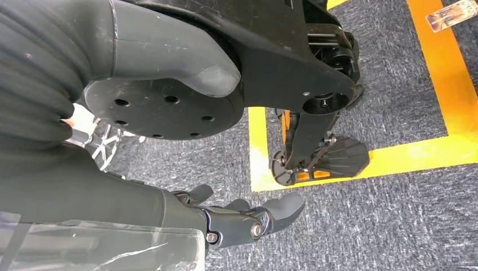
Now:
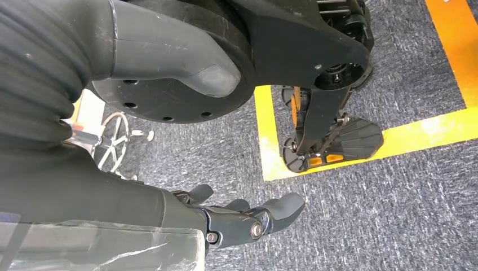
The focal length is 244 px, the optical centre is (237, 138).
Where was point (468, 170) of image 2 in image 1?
[446, 196]
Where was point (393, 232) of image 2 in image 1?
[373, 251]
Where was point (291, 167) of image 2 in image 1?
[279, 180]
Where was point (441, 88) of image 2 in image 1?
[426, 115]
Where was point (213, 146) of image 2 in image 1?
[204, 153]
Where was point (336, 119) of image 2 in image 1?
[323, 140]
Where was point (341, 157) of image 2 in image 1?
[328, 173]
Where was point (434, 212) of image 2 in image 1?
[412, 234]
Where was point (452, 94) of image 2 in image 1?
[436, 120]
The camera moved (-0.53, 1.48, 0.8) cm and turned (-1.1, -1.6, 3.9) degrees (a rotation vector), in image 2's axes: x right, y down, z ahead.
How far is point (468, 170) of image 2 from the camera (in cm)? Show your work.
Match in image 1: (446, 196)
Lens distortion: small
With the camera's turn undone = (446, 196) rotated by (1.1, 1.6, -3.9) degrees = (461, 178)
Parallax in y = 178 - 170 = 8 px, too small to triangulate
Estimated depth ≈ 45.6 cm
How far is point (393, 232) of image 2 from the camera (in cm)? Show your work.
Match in image 1: (373, 251)
Lens distortion: small
With the camera's turn undone = (373, 251) rotated by (1.1, 1.6, -3.9) degrees = (388, 237)
Parallax in x = 388 - 393 = -5 px, too small to triangulate
Estimated depth ≈ 50.0 cm
